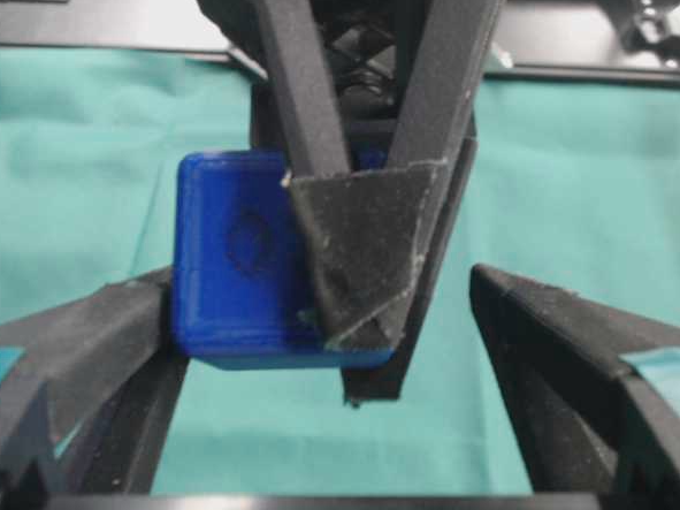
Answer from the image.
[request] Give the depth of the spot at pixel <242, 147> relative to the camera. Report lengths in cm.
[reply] 59.0 cm
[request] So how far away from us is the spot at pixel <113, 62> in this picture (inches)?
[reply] 25.0 in
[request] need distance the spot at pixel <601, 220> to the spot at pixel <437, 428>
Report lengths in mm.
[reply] 221 mm
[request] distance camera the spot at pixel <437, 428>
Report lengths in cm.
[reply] 44.9 cm
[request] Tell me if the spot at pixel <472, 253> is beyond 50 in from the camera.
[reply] no
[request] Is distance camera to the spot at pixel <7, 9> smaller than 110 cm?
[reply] yes
